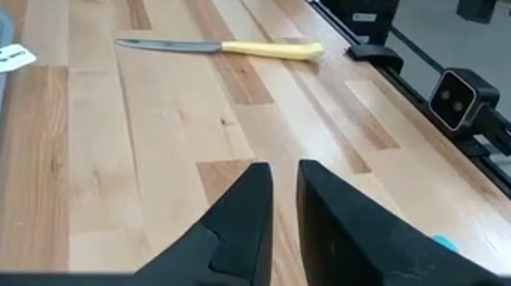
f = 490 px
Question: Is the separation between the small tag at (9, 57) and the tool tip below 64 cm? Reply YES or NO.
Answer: YES

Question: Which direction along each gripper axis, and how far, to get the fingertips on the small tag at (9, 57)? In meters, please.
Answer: 0.198 left, 0.045 down, 0.276 forward

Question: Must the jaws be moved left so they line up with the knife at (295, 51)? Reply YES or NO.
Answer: NO

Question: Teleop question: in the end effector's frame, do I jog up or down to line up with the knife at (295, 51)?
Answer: down

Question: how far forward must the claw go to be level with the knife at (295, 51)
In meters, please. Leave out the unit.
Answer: 0.410

